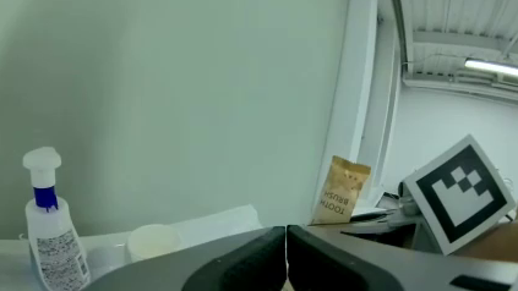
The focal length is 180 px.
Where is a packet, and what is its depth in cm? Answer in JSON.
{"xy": [343, 188], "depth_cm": 19.7}
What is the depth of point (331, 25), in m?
0.876
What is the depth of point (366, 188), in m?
1.711
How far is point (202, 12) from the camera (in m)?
0.364
